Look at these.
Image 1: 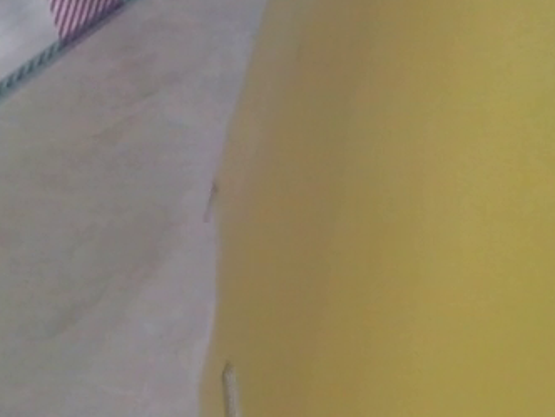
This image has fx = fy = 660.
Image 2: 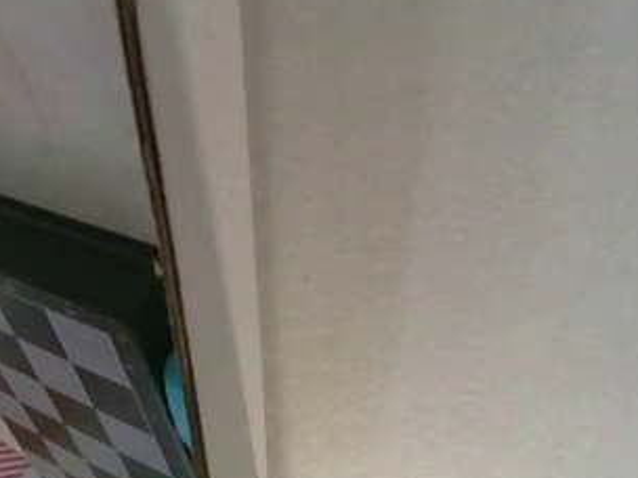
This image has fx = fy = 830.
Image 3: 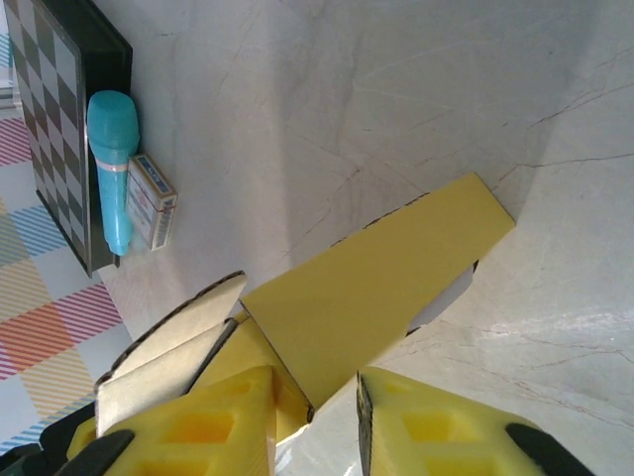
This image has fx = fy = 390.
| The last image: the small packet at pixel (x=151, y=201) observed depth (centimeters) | 37.8 |
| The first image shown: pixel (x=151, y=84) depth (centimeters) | 52.6 |
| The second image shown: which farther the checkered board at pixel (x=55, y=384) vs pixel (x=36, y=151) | checkered board at pixel (x=55, y=384) |
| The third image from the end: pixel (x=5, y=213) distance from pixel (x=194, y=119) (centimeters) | 15.4 |
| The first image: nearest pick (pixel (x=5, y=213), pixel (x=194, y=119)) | pixel (x=5, y=213) |
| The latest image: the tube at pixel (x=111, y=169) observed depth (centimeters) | 38.3 |
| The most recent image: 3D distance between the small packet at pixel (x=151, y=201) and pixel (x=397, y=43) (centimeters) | 28.6 |
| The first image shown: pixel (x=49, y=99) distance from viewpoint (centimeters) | 51.3 |
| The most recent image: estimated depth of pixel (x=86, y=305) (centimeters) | 71.7 |
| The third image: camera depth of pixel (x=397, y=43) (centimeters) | 17.7 |
